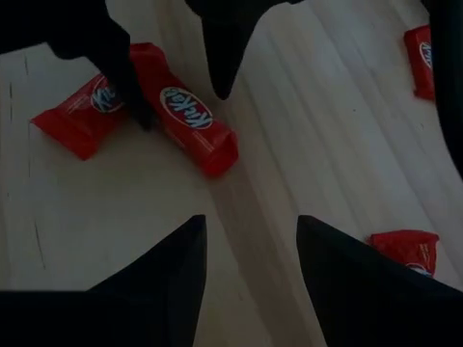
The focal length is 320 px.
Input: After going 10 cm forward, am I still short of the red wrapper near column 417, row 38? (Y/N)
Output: Y
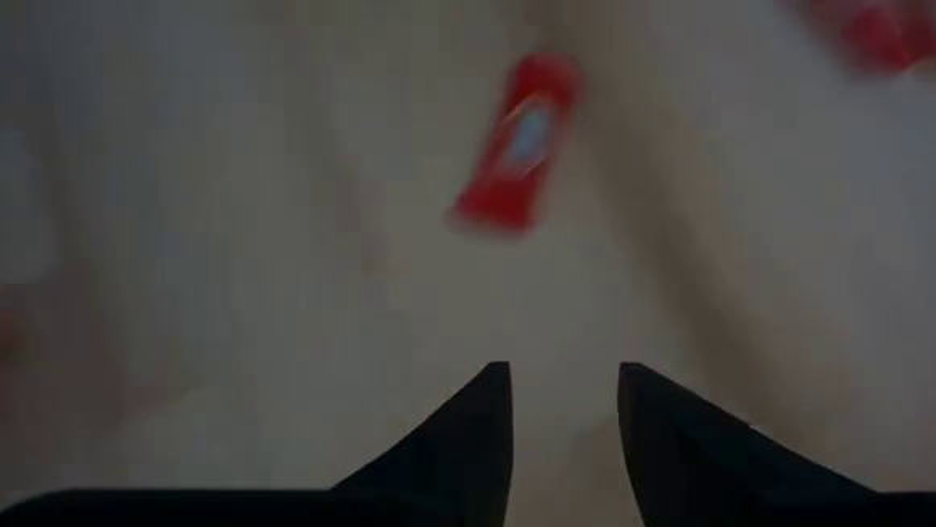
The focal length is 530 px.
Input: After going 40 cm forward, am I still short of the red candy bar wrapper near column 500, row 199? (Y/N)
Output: N
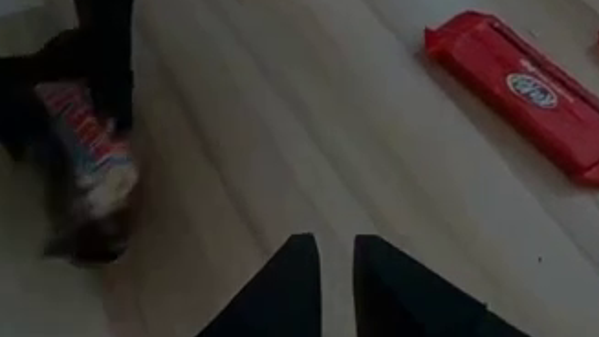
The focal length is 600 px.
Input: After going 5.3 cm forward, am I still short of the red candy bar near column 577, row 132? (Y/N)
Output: Y
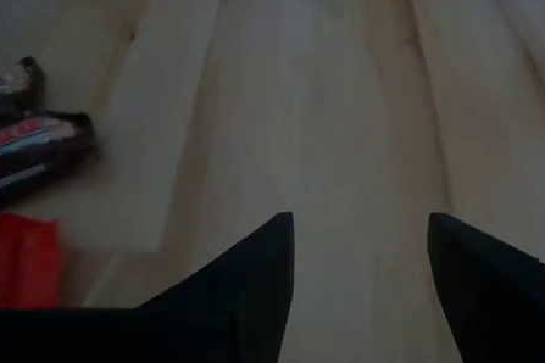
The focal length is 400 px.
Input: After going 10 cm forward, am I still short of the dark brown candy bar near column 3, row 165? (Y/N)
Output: N
